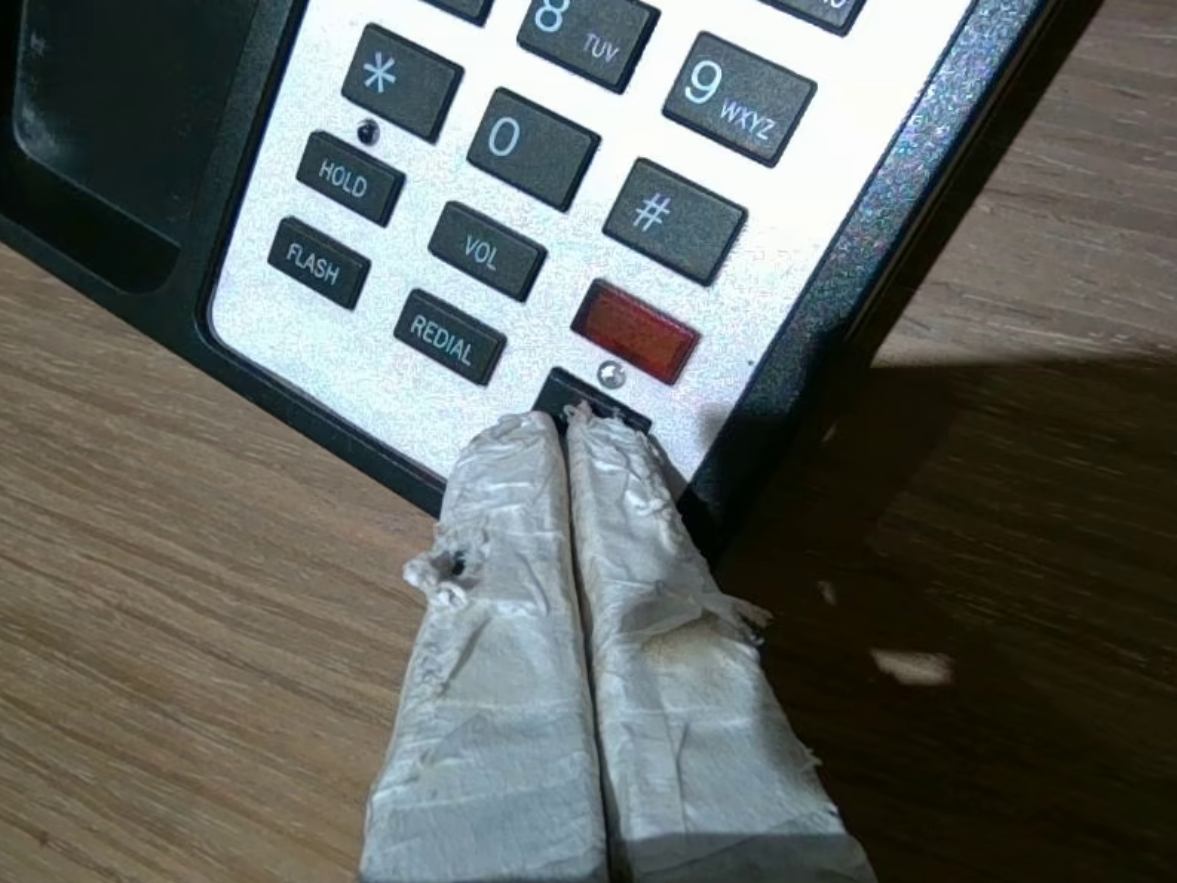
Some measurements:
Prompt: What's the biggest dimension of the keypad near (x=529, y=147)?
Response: The object referred to as the keypad near (x=529, y=147) is roughly 1.5cm long.

